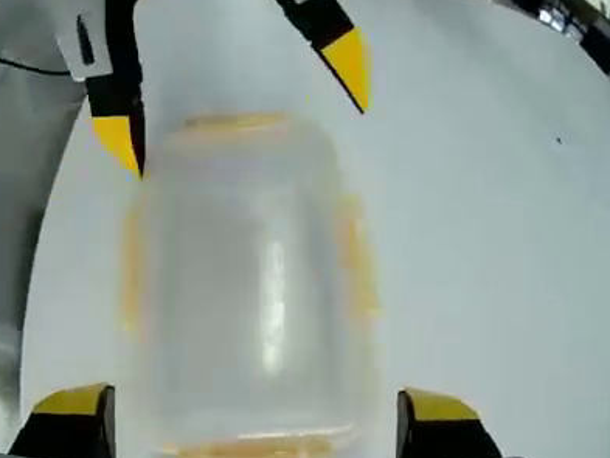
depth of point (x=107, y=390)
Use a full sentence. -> The photo places point (x=107, y=390) at a depth of 3.4 inches.
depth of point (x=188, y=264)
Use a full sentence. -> The photo places point (x=188, y=264) at a depth of 8.5 inches.
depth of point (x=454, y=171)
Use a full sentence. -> The photo places point (x=454, y=171) at a depth of 11.1 inches.
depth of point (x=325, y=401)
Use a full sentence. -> The photo places point (x=325, y=401) at a depth of 7.3 inches.
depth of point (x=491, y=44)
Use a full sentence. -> The photo places point (x=491, y=44) at a depth of 17.8 inches.
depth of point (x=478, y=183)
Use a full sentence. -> The photo places point (x=478, y=183) at a depth of 11.0 inches.
